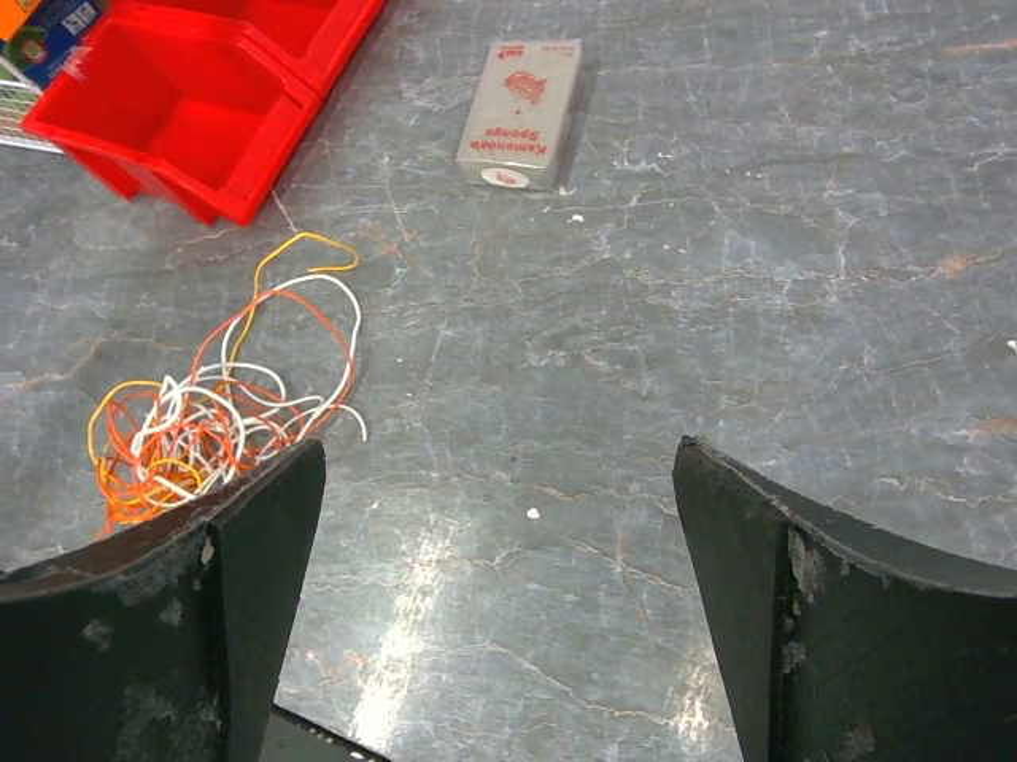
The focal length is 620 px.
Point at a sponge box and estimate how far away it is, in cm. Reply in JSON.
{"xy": [520, 115], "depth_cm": 43.4}
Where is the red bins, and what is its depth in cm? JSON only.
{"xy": [207, 111], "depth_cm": 53.1}
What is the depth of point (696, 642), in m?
0.325
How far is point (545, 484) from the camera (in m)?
0.369
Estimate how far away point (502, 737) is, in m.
0.327
